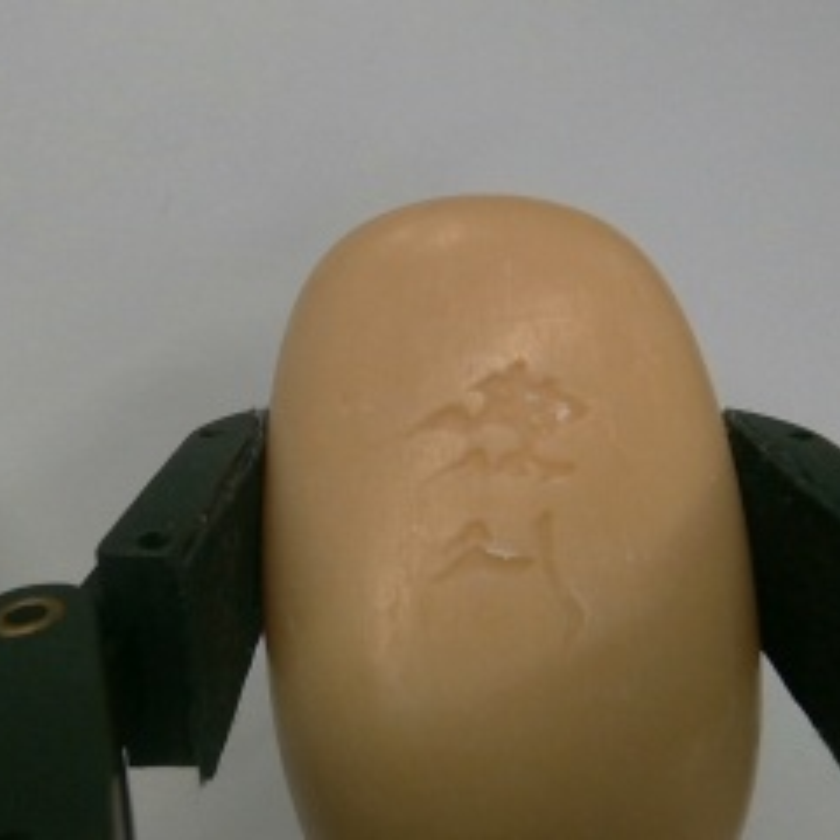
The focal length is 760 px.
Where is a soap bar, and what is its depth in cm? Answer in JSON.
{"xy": [505, 568], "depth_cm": 7.6}
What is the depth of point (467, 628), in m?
0.074
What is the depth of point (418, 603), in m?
0.075
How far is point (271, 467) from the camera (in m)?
0.088
